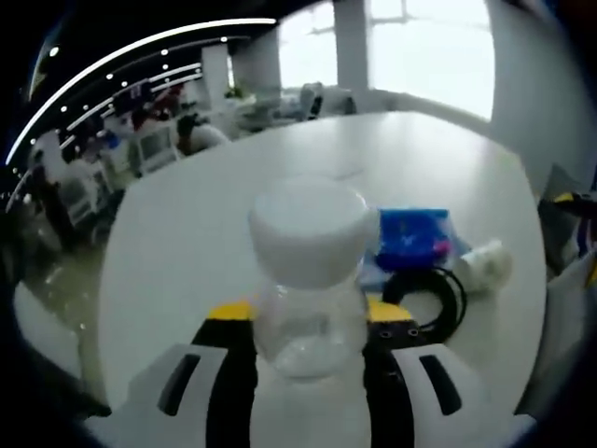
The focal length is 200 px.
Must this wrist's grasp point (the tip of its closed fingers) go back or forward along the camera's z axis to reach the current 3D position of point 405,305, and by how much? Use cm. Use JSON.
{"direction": "forward", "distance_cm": 8.6}

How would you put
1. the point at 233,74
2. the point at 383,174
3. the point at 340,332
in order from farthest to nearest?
the point at 233,74 → the point at 383,174 → the point at 340,332

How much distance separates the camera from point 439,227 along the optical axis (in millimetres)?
263

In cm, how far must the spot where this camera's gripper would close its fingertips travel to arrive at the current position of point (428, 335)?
16.5

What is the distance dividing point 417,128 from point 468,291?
1.07m

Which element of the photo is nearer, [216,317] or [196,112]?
[216,317]

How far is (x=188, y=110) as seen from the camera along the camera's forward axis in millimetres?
3869

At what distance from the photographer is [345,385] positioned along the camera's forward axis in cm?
14.8

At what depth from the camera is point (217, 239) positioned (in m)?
0.32

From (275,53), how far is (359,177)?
15.264ft

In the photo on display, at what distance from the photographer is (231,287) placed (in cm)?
24.8

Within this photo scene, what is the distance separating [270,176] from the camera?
489mm

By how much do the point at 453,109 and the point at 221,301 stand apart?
2.55 meters

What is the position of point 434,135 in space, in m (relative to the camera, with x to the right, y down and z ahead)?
(0.682, -0.452, 0.830)

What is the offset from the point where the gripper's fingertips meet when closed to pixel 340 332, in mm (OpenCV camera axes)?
(17, -3, -50)

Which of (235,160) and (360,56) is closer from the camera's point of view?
(235,160)

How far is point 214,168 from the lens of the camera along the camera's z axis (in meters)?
0.57

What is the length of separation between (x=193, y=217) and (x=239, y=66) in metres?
6.03

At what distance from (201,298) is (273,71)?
4.93 m

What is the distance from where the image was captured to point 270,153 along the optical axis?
2.053ft

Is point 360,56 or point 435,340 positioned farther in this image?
point 360,56

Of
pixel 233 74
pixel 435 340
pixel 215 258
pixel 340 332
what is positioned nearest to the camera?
pixel 340 332

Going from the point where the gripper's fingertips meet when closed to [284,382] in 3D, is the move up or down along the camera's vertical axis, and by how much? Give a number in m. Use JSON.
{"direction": "down", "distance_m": 0.116}

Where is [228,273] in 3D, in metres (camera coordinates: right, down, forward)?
(-0.115, 0.078, 0.267)

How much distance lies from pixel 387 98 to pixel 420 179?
7.812ft

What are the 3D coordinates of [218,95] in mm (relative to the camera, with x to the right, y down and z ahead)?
(-2228, -3161, 3949)

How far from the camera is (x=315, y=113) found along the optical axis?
2.07 meters
